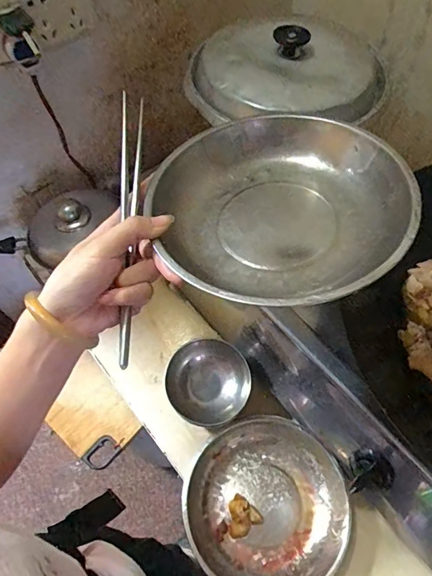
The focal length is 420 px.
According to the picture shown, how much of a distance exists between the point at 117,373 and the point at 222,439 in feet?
0.644

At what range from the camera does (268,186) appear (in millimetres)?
378

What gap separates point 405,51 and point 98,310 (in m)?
0.701

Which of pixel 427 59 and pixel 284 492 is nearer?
pixel 284 492

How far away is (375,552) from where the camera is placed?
518mm

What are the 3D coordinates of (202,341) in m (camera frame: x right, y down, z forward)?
(-0.018, 0.073, 0.572)

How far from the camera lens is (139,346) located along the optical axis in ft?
2.137

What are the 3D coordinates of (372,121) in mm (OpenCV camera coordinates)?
(306, -325, 812)

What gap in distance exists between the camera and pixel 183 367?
1.820 ft

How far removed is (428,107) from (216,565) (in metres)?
0.774

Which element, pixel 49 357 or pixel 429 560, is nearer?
pixel 49 357

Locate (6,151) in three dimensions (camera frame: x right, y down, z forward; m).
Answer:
(-0.314, -0.204, 0.622)

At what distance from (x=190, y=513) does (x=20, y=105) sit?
1.968 ft

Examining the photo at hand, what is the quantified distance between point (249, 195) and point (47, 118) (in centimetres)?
41.4

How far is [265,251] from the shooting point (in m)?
0.336

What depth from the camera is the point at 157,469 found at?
1.214 metres

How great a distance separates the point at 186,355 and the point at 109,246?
30.5 centimetres

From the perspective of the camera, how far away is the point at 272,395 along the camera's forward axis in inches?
26.19

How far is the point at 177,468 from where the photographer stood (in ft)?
1.849

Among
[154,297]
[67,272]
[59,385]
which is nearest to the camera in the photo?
[67,272]

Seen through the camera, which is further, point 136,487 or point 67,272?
point 136,487

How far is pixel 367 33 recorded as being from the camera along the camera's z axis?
74.4 centimetres

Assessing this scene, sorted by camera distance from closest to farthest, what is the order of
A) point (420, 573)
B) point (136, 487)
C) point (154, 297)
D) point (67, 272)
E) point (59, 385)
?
point (67, 272), point (59, 385), point (420, 573), point (154, 297), point (136, 487)
